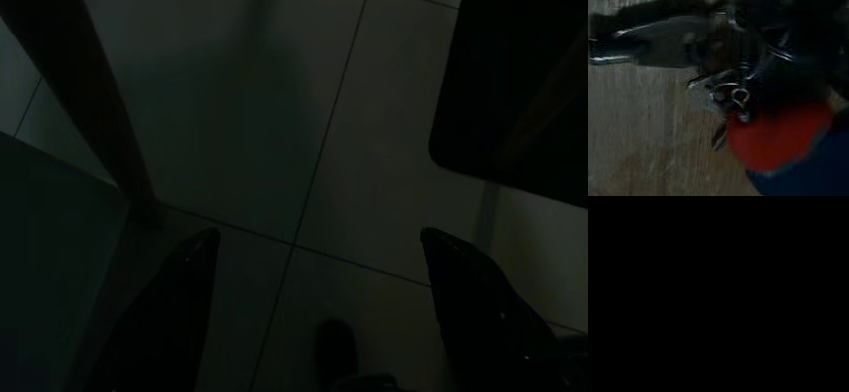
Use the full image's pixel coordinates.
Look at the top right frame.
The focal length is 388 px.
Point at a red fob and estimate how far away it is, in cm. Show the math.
Location: (778, 131)
Endpoints: (732, 148), (829, 127)
Apparent size = sqrt((829 - 732)**2 + (148 - 127)**2) = 99 px
Physical size ~ 3.7 cm
Depth = focal length * physical size / apparent size = 388 * 3.7 / 99 = 14.5 cm
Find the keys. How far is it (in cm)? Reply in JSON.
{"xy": [742, 74], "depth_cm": 12.7}
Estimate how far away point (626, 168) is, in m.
0.160
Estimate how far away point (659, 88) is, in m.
0.136
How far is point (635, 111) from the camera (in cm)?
14.1
